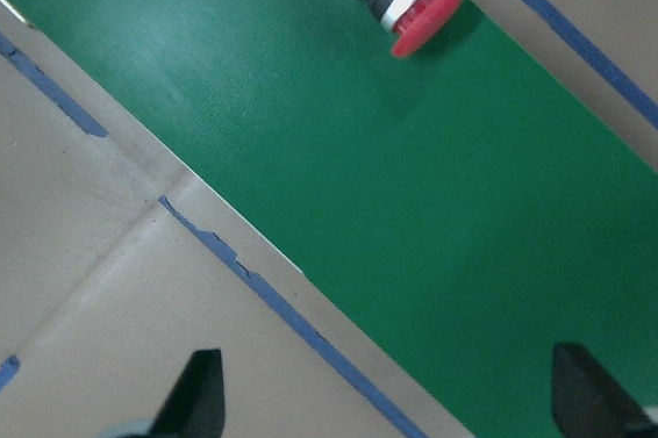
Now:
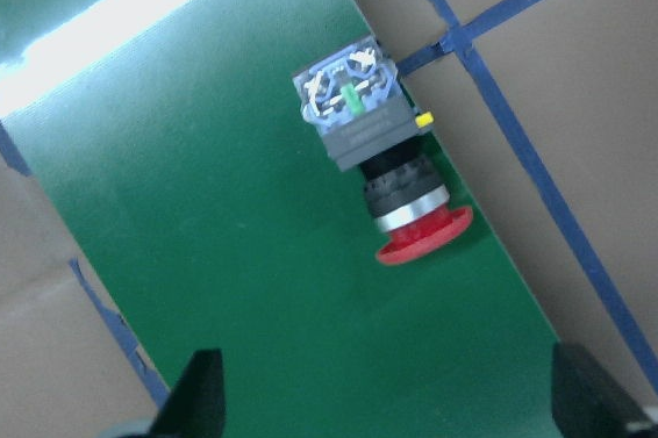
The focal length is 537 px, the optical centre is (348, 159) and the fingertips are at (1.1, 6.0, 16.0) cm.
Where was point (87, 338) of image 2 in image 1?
[192, 261]
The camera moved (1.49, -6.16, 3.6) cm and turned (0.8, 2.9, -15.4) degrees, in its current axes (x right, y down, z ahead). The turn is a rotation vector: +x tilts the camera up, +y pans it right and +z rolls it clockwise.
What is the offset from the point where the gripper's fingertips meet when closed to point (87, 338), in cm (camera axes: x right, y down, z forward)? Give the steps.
Same point in image 1: (192, 261)
Lens distortion: small
With the camera's turn undone = (192, 261) rotated by (-0.8, -2.9, 15.4) degrees = (139, 221)
Shift in y = 221 - 338 = -117 px
Pixels from centre = 221 - 159 = 62 px
Depth = (focal length * move down - pixels from centre * move ahead) / shift = (537 * (-6.16) - 62 * 3.6) / (-117) = (-3307.92 - 223.2) / (-117) = -3531.12 / (-117) = 30.2 cm
Right of the camera = (x - centre x) * depth / focal length = (87 - 348) * 30.2 / 537 = -14.7 cm
Down from the camera = (y - centre y) * depth / focal length = (338 - 159) * 30.2 / 537 = 10.1 cm
From the fingertips = (right, down, depth) - fingertips = (-14.7, 10.1, 30.2) - (1.1, 6.0, 16.0) = (-15.8, 4.1, 14.2) cm
If I closed now, would that point be between the fingertips? no
